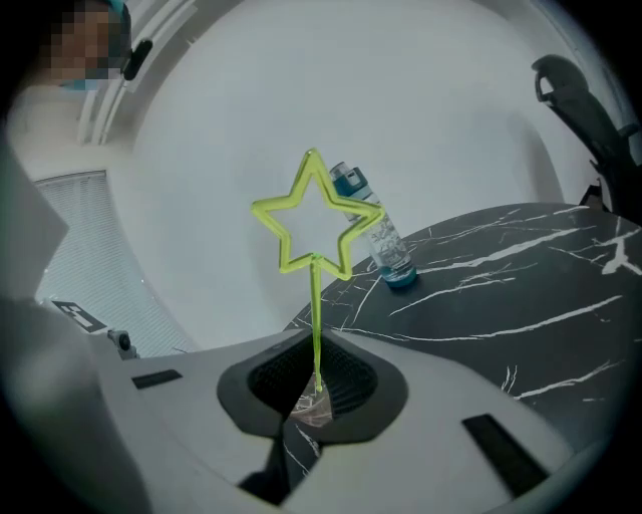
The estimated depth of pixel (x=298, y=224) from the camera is 24.8 in.
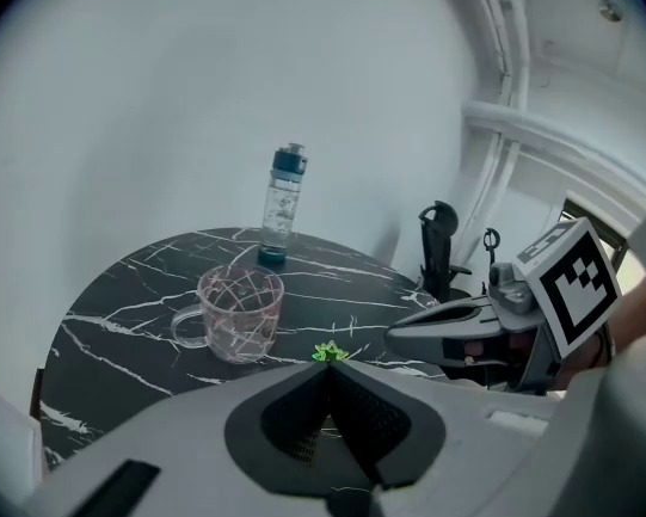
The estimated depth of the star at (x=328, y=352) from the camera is 9.2 in.
